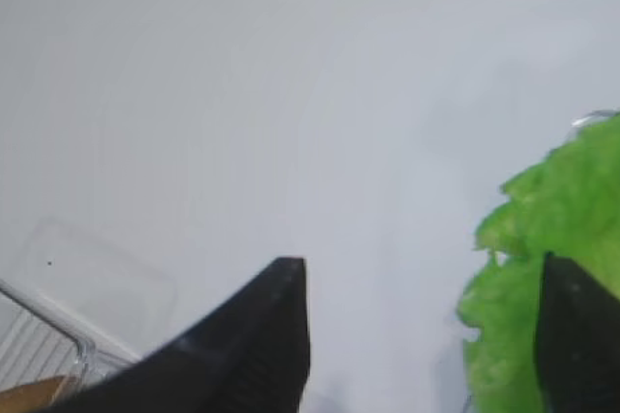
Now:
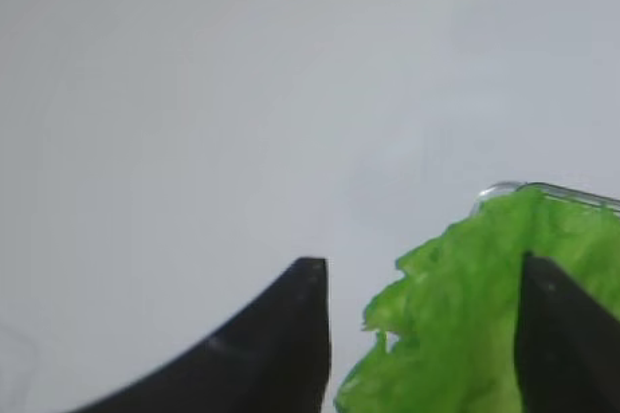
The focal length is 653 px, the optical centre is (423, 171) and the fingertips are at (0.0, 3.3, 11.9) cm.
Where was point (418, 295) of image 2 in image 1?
[524, 216]
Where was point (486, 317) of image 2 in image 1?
[589, 234]
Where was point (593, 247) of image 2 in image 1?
out of view
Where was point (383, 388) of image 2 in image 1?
[502, 295]
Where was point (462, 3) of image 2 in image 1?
out of view
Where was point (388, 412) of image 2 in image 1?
[508, 317]
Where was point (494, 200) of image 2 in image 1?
[590, 127]
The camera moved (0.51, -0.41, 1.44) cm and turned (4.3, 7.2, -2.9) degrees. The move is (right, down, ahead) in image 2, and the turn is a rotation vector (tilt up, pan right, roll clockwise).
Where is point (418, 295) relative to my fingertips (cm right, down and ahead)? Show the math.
In image 1: (524, 216)
Lens distortion: small
With the camera's turn undone = (524, 216) rotated by (-4.3, -7.2, 2.9) degrees = (438, 268)
Shift in y = 268 - 295 = -27 px
Pixels from centre = 268 - 171 = 97 px
Depth = (focal length * move down - pixels from centre * move ahead) / shift = (653 * (-0.41) - 97 * 1.44) / (-27) = (-267.73 - 139.68) / (-27) = -407.41 / (-27) = 15.1 cm
Right of the camera = (x - centre x) * depth / focal length = (418 - 423) * 15.1 / 653 = -0.1 cm
Down from the camera = (y - centre y) * depth / focal length = (295 - 171) * 15.1 / 653 = 2.9 cm
From the fingertips = (right, down, depth) - fingertips = (-0.1, 2.9, 15.1) - (0.0, 3.3, 11.9) = (-0.1, -0.4, 3.2) cm
Between the fingers? no
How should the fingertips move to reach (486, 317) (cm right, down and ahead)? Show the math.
In image 1: (589, 234)
Lens distortion: small
With the camera's turn undone = (589, 234) rotated by (-4.3, -7.2, 2.9) degrees = (501, 288)
Shift in y = 288 - 317 = -29 px
Pixels from centre = 288 - 171 = 117 px
Depth = (focal length * move down - pixels from centre * move ahead) / shift = (653 * (-0.41) - 117 * 1.44) / (-29) = (-267.73 - 168.48) / (-29) = -436.21 / (-29) = 15.0 cm
Right of the camera = (x - centre x) * depth / focal length = (486 - 423) * 15.0 / 653 = 1.4 cm
Down from the camera = (y - centre y) * depth / focal length = (317 - 171) * 15.0 / 653 = 3.4 cm
From the fingertips = (right, down, depth) - fingertips = (1.4, 3.4, 15.0) - (0.0, 3.3, 11.9) = (1.4, 0.1, 3.1) cm
Between the fingers? no
